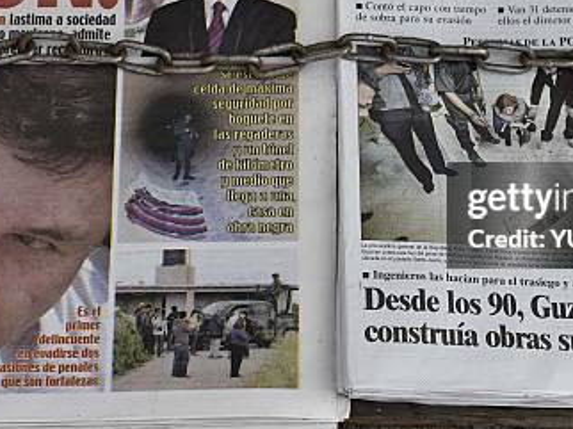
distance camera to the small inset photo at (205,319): 84.6 centimetres
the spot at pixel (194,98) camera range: 87.5 centimetres
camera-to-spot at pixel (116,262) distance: 85.3 centimetres
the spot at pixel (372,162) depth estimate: 86.8 centimetres
